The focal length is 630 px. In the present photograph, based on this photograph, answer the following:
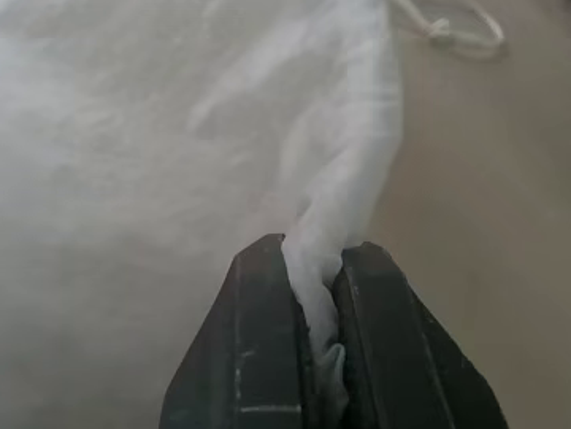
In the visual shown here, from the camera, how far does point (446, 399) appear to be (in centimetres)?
6.3

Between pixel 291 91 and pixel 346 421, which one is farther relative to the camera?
pixel 291 91

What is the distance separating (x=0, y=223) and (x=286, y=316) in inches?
1.73

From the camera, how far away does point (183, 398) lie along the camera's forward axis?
6.3cm

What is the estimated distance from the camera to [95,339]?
0.080 m

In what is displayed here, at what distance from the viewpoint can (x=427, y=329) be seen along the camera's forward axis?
7.0cm

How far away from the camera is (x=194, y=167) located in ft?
0.355

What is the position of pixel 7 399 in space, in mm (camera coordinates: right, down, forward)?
(-32, 21, 71)

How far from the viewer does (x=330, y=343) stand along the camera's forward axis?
7.3cm

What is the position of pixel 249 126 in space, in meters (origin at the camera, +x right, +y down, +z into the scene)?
(-0.006, -0.016, 0.115)

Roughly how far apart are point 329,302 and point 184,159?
4.4cm

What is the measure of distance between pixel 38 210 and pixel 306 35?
0.196 feet

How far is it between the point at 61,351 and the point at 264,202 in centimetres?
4.2

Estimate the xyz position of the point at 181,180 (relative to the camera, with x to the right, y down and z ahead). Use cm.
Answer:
(-1.7, -0.6, 10.5)

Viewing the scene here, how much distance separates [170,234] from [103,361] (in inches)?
0.97

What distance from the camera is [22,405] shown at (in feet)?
0.233

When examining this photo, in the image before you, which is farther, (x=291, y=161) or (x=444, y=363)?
(x=291, y=161)

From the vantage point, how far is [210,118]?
0.115 metres

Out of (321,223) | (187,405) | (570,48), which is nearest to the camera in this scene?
(187,405)

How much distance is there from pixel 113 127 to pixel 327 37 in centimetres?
4.3

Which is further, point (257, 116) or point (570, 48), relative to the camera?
point (570, 48)

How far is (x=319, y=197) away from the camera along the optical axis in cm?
10.0

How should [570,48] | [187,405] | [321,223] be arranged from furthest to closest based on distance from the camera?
[570,48]
[321,223]
[187,405]
